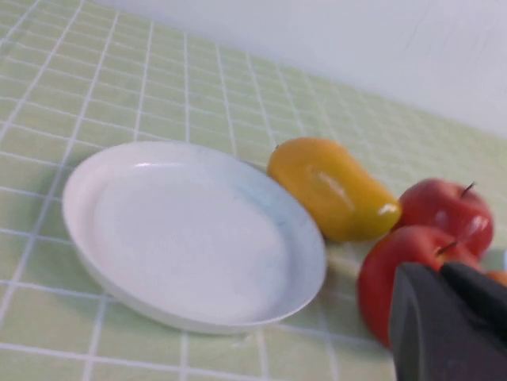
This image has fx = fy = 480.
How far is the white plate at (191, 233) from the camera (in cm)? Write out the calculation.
Real span ≈ 17.6 cm
Opposite edges: (63, 198), (324, 278)
Apparent span = √((324 − 63)² + (278 − 198)²) = 273 px
Distance = focal length × real span ÷ apparent span = 480 × 17.6 ÷ 273 = 30.9 cm
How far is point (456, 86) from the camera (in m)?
0.787
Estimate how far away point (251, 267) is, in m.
0.331
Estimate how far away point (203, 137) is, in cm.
46.1
